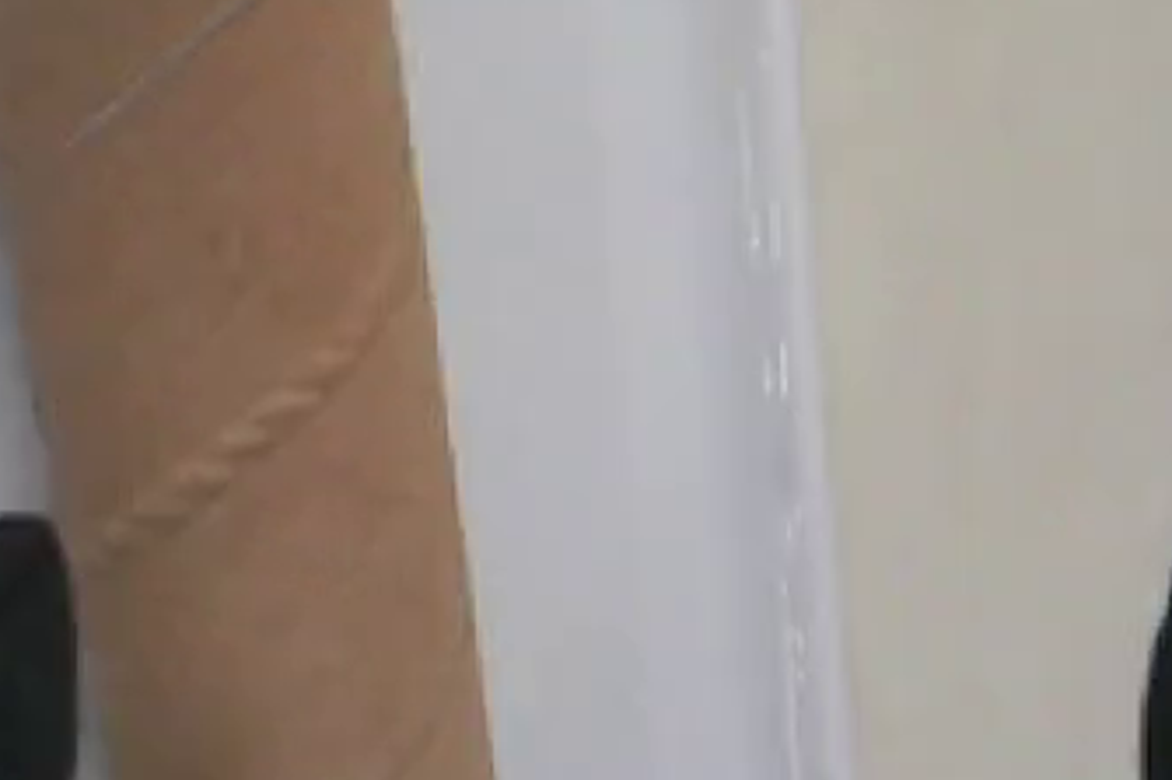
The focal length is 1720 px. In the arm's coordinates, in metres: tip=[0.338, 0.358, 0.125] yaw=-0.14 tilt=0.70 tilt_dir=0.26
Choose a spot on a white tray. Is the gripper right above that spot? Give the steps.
White tray: at (617, 120)
Where the gripper would land: (125, 401)
Error right in the image ~ 0.100 m
Error up in the image ~ 0.027 m
Image right, in the arm's axes = (cos(yaw), sin(yaw)) = (cos(-0.14), sin(-0.14)) = (0.990, -0.140)
Image up, in the arm's axes = (-sin(yaw), cos(yaw)) = (0.140, 0.990)
Move = error right * image right + error up * image up = 0.100 * (0.990, -0.140) + 0.027 * (0.140, 0.990) = (0.103, 0.013) m
New position = tip + move = (0.338, 0.358) + (0.103, 0.013) = (0.441, 0.371) m
Length of the move = sqrt(0.103**2 + 0.013**2) = 0.104 m
Lined up (within 0.02 m)? 0.104 >= 0.02, so no
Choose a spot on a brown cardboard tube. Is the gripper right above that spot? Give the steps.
Brown cardboard tube: at (197, 194)
Where the gripper would land: (125, 401)
Error right in the image ~ 0.006 m
Error up in the image ~ 0.023 m
Image right, in the arm's axes = (cos(yaw), sin(yaw)) = (cos(-0.14), sin(-0.14)) = (0.990, -0.140)
Image up, in the arm's axes = (-sin(yaw), cos(yaw)) = (0.140, 0.990)
Move = error right * image right + error up * image up = 0.006 * (0.990, -0.140) + 0.023 * (0.140, 0.990) = (0.009, 0.022) m
New position = tip + move = (0.338, 0.358) + (0.009, 0.022) = (0.347, 0.380) m
Length of the move = sqrt(0.009**2 + 0.022**2) = 0.024 m
Lined up (within 0.02 m)? 0.024 >= 0.02, so no
